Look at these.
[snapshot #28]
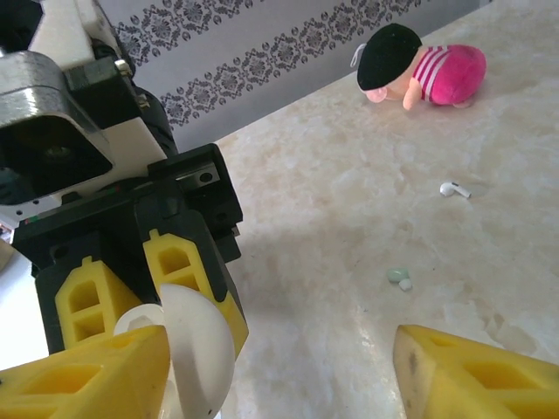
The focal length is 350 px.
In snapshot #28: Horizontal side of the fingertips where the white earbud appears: right
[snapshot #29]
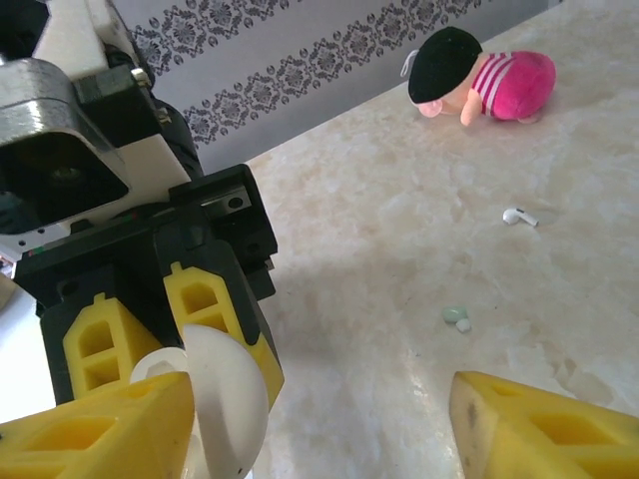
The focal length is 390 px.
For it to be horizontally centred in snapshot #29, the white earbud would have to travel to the left.
